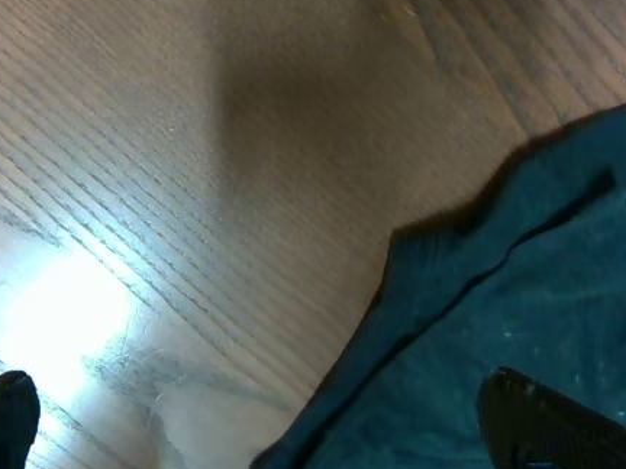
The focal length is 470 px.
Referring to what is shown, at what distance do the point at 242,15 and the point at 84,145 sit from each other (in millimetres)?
94

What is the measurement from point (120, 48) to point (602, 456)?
215 millimetres

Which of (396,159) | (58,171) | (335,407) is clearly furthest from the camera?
(335,407)

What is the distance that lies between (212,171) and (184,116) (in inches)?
1.12

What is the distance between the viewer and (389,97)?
0.23 m

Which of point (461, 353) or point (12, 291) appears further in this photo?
point (461, 353)

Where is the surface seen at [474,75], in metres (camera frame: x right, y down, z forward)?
(0.078, -0.078, 0.238)

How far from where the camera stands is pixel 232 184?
0.22 meters

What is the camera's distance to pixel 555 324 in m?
0.27

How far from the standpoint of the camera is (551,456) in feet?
0.26

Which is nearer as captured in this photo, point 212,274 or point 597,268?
point 212,274

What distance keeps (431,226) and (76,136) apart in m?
0.18

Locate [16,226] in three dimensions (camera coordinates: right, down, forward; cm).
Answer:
(-14.0, -0.4, 20.7)

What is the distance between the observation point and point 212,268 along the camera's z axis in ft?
0.76

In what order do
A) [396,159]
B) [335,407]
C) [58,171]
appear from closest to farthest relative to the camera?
[58,171] → [396,159] → [335,407]

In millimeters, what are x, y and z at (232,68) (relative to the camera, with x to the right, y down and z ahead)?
(-37, -77, 214)

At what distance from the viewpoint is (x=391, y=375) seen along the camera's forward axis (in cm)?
26.1

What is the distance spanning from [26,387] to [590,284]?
0.912ft

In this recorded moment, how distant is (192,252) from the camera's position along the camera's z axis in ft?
0.74

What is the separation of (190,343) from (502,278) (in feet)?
0.55

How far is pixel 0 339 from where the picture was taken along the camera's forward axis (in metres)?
0.21

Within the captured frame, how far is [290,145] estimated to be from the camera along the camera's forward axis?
8.90 inches
